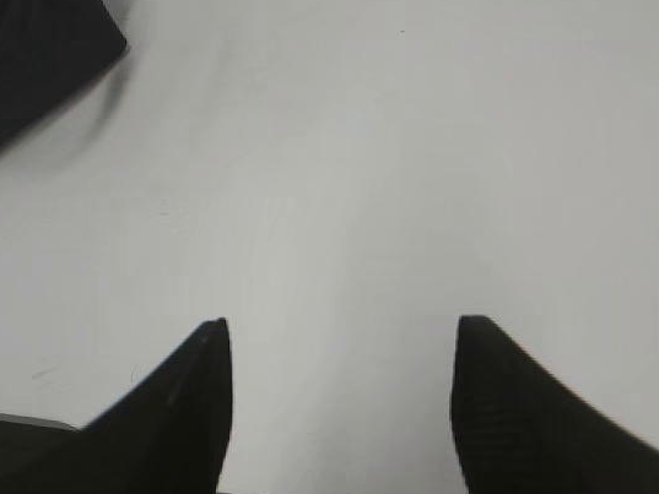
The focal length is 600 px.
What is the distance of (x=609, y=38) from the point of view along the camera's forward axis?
0.51m

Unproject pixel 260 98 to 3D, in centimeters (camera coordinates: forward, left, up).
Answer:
(47.1, 5.4, 11.6)

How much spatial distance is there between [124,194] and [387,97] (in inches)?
8.24

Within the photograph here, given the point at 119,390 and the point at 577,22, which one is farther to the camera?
the point at 577,22

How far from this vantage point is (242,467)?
1.045ft

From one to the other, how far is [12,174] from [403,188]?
27.2cm

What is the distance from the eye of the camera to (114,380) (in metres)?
0.35

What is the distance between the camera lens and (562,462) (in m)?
0.07

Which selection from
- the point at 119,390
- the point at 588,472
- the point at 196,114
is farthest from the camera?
the point at 196,114

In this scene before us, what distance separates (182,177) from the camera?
42.7cm

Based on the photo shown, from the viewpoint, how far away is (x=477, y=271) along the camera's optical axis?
38.1cm

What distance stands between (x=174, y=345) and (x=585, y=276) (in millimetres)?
256

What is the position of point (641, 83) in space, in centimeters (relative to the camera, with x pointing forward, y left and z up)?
(47.3, -24.8, 13.0)

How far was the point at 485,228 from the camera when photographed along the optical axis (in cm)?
39.9

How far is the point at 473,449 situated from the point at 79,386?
29.1 centimetres

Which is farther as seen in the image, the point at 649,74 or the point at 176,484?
the point at 649,74

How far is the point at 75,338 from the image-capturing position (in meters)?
0.36

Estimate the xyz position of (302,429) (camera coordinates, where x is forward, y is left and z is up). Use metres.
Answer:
(0.329, 0.014, -0.099)

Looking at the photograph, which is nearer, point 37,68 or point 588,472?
point 588,472

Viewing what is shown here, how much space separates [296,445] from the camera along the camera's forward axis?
32.4cm

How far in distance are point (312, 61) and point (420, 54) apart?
0.296 feet

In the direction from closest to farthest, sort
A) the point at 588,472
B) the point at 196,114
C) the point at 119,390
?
the point at 588,472 < the point at 119,390 < the point at 196,114
